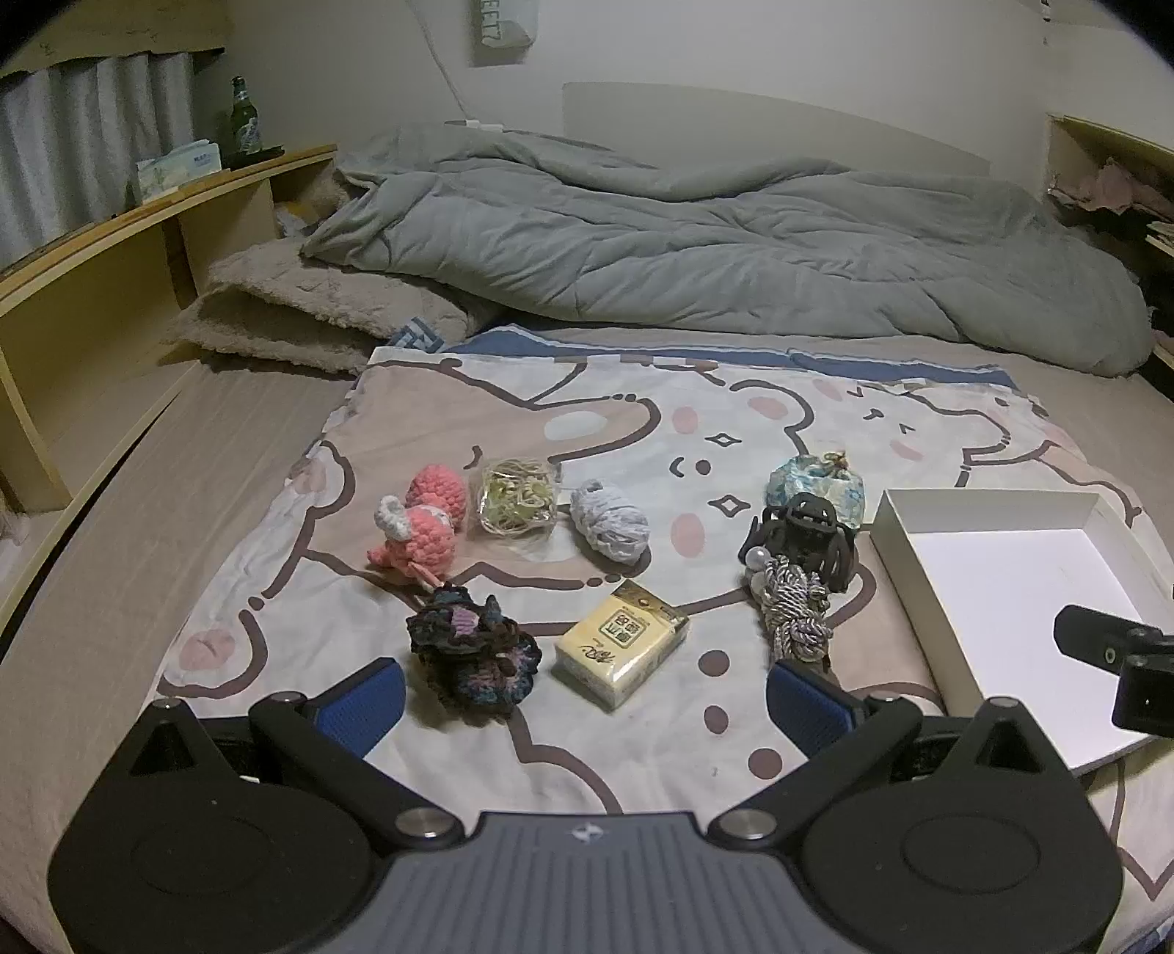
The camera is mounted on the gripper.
Which way, left or right, should the floral pouch be dragged across the image to reach the dark crochet scrunchie? Answer: left
Imagine the robot picked up the floral pouch and placed it at the dark crochet scrunchie. Would it have moved the object closer to the camera or farther from the camera? Answer: closer
To get to the floral pouch in this view, which way must the grey yarn ball slide, left or right? Answer: right
Where is the floral pouch relative to the bear-print cloth seen at <514, 412> in the image, left or right? Answer: right
Based on the photo, is the yellow tissue pack too wide to grip with fingers that open to 6 centimeters? Yes or no? Answer: yes
how far and which way, in camera directions (left/right, up/down, forward/back), is the bear-print cloth seen at <514, 412> from the yellow tissue pack seen at <622, 654>? Round it. Answer: 10 centimeters to the left, 21 centimeters up, 26 centimeters forward
To put the floral pouch at the yellow tissue pack, which way in the frame must it move? Answer with up or down. Answer: down
